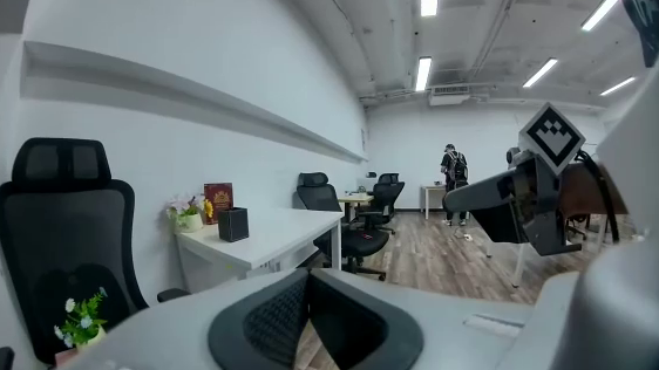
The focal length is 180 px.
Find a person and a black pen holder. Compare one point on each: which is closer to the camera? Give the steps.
Person: at (454, 169), depth ≈ 320.7 cm
Black pen holder: at (233, 225), depth ≈ 61.8 cm
Depths: 61.8 < 320.7
Closer: black pen holder
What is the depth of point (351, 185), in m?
3.745
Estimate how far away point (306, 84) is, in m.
1.773
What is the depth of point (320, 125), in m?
2.060
